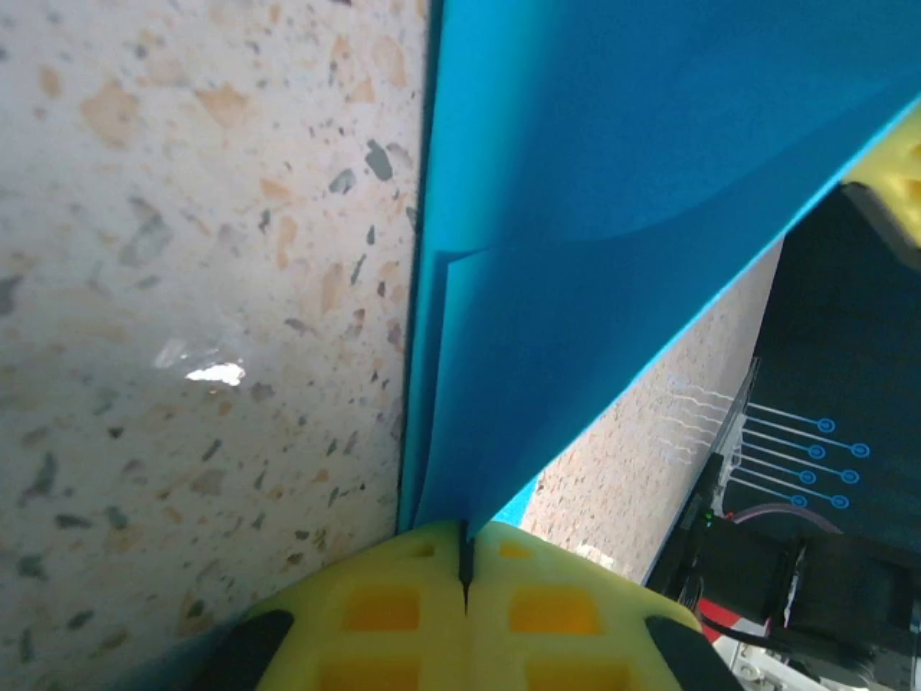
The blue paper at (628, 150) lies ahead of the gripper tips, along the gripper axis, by 1.0 cm.
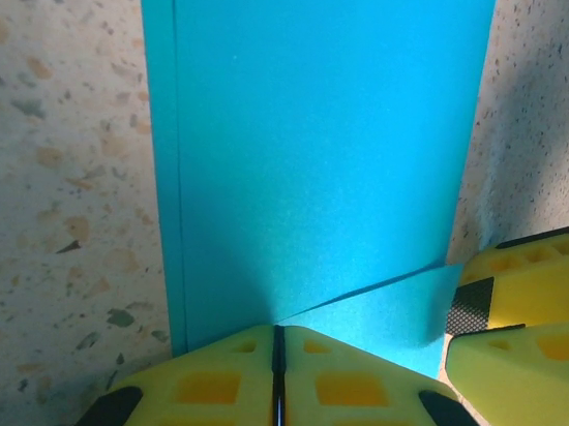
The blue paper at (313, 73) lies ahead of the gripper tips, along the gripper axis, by 1.7 cm.
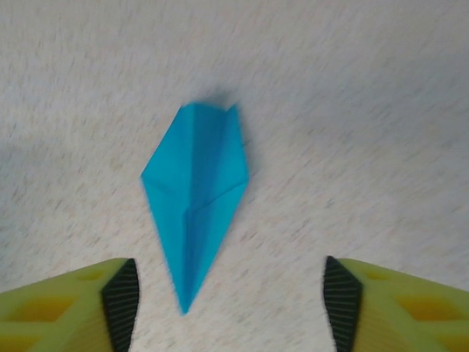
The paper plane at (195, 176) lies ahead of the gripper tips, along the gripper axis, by 20.3 cm.
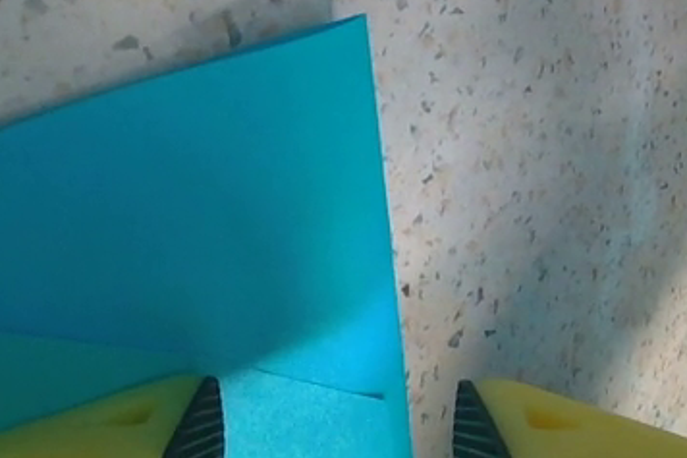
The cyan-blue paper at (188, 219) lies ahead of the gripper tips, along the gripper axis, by 0.7 cm.
